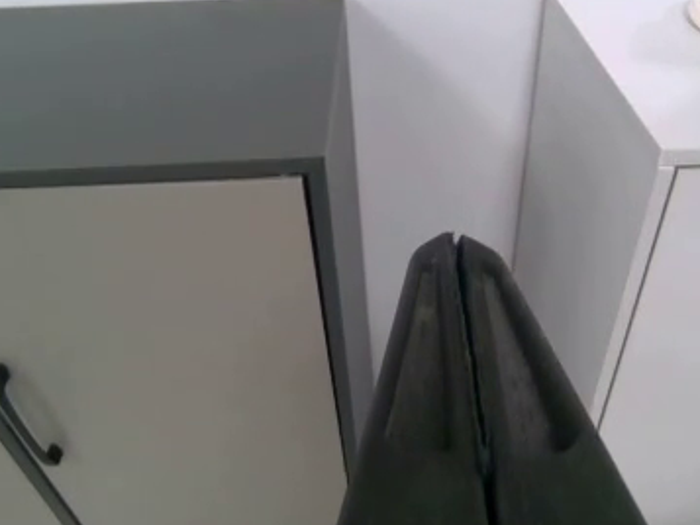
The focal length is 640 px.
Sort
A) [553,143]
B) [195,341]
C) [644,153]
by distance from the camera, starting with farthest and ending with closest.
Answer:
[553,143], [195,341], [644,153]

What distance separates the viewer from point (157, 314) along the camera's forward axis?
0.41 metres

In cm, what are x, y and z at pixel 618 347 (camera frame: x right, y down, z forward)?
(18.0, 5.7, 40.7)

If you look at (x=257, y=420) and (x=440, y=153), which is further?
(x=440, y=153)

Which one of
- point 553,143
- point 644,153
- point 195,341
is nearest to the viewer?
point 644,153

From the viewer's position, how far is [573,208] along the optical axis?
46.9cm

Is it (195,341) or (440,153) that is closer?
(195,341)

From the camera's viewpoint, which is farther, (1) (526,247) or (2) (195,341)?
(1) (526,247)

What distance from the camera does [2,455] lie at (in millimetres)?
498

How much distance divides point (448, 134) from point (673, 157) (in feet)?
1.01

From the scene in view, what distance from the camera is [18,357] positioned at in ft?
1.42

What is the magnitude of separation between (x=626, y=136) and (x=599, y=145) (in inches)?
1.91

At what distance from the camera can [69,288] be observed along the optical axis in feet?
1.29

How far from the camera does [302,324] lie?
16.04 inches

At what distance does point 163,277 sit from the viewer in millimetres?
387

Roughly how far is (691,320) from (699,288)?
2.7cm

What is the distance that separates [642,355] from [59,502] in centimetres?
47.4

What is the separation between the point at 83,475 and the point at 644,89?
0.50 meters

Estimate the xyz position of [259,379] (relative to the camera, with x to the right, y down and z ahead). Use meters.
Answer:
(-0.060, 0.080, 0.440)

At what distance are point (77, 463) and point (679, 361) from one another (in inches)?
17.83

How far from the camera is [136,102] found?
412 millimetres

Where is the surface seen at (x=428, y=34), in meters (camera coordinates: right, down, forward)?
(0.071, -0.199, 0.557)

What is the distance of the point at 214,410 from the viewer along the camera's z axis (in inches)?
18.19
